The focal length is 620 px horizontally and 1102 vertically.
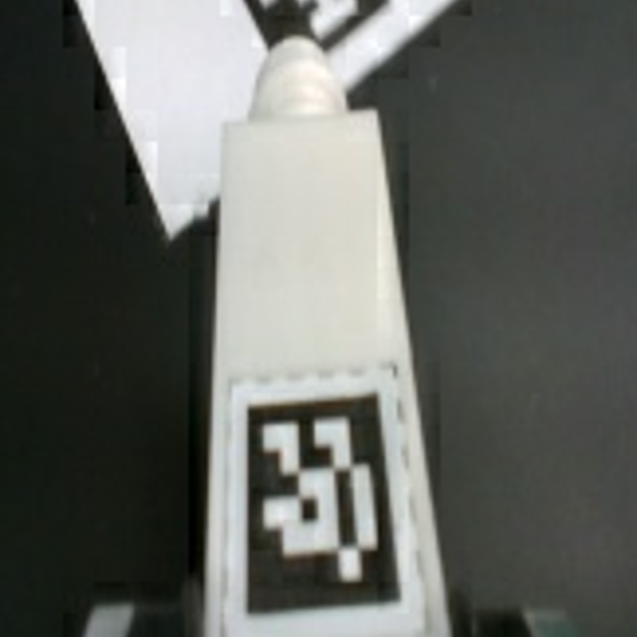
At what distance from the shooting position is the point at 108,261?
7.45 inches

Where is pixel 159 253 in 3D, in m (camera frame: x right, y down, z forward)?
(-0.050, -0.011, 0.192)

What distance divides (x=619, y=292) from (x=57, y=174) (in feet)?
0.592

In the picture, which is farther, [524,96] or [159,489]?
[524,96]

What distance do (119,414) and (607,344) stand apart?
0.146 m

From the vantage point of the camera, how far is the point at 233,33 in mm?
223

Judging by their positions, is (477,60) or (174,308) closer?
(174,308)

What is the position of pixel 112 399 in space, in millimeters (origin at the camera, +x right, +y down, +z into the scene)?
(-59, 13, 176)

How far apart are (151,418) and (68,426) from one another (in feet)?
0.075

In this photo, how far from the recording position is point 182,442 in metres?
0.173

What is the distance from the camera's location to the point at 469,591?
6.60 inches

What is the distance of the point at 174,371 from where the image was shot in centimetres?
18.0

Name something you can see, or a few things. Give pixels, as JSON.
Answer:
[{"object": "white desk leg", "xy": [316, 324]}]

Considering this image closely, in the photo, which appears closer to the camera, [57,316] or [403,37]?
[57,316]

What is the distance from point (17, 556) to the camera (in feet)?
0.524

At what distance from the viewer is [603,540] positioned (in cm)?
17.5

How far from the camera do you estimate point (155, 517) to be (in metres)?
0.166
